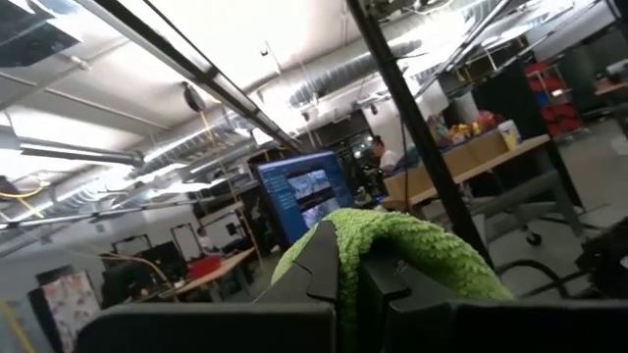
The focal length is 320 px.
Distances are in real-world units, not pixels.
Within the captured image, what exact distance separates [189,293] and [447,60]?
523.9cm

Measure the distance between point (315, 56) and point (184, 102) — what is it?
1844 mm

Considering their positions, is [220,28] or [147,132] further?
[147,132]

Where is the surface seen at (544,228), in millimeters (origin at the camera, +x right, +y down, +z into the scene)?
(2405, 518, 3329)

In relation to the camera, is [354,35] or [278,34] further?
[354,35]

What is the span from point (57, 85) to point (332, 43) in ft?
9.96

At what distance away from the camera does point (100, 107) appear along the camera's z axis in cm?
352.6

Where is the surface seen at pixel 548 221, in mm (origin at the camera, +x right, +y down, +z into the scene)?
(2573, 457, 3500)

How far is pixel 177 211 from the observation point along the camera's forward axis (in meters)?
5.50

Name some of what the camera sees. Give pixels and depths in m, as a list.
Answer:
- monitor (299, 191): 1.443 m

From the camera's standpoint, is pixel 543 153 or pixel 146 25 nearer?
pixel 146 25

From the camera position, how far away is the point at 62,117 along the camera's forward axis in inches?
132.77

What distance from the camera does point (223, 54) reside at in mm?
3383

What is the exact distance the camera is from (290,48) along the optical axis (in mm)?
3853

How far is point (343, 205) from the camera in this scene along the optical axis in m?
1.73

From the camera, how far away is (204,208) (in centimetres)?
558.6

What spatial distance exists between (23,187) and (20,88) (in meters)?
2.04

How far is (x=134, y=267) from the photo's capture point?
4.22 m
